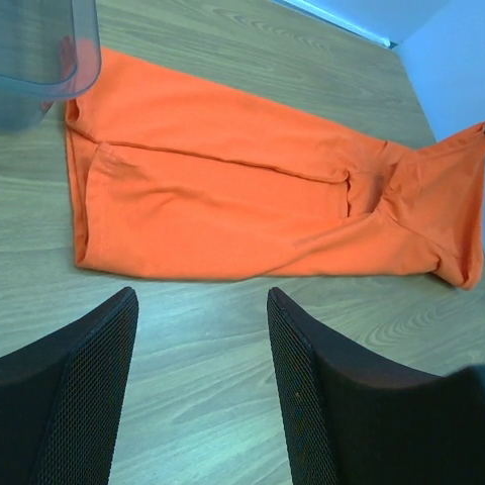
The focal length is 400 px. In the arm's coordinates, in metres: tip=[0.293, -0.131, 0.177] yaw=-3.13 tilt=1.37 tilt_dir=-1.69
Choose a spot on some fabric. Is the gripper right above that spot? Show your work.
Fabric: at (204, 179)
Where the gripper would land: (82, 359)
Error right in the picture ≈ 0.094 m
Error up in the picture ≈ 0.183 m
Picture right, in the arm's axes = (cos(yaw), sin(yaw)) = (cos(-3.13), sin(-3.13)) = (-1.000, -0.012)
Picture up, in the arm's axes = (-sin(yaw), cos(yaw)) = (0.012, -1.000)
Move = error right × picture right + error up × picture up = 0.094 × (-1.000, -0.012) + 0.183 × (0.012, -1.000) = (-0.092, -0.184) m
New position = tip + move = (0.293, -0.131) + (-0.092, -0.184) = (0.201, -0.315) m
Distance to move = √((-0.092)² + (-0.184)²) = 0.206 m
Lined up (within 0.02 m)? 0.206 ≥ 0.02, so no
